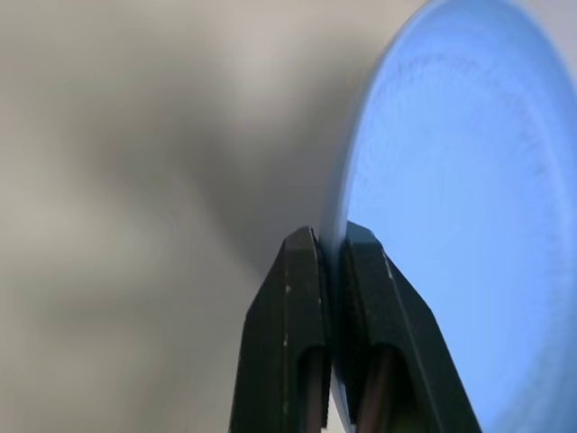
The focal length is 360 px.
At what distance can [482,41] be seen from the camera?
0.145 m

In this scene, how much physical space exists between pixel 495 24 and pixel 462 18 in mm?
20

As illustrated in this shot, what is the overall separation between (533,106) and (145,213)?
0.183 metres

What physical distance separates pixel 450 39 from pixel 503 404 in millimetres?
158

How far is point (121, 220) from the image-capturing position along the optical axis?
0.117 meters

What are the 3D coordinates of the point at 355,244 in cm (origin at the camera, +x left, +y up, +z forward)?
(-1.5, -0.6, 7.7)

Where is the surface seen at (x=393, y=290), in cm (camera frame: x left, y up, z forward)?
(-2.1, -1.4, 6.8)

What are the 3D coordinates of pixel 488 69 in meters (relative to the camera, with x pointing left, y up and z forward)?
(-0.087, 0.064, 0.152)

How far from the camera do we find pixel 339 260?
0.078m

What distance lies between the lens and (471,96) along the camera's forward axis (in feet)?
0.493

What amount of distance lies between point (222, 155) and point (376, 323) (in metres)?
0.102

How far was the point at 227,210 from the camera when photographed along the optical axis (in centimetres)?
14.1

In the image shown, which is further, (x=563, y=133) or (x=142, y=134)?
(x=563, y=133)

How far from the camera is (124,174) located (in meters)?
0.119

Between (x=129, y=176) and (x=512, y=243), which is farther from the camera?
(x=512, y=243)

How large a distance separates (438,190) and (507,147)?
2.25 inches

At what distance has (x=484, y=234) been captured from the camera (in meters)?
0.160

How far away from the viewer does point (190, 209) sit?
5.19 inches

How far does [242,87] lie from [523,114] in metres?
0.134

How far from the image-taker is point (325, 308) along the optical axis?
0.067 meters

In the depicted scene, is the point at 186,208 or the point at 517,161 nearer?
the point at 186,208
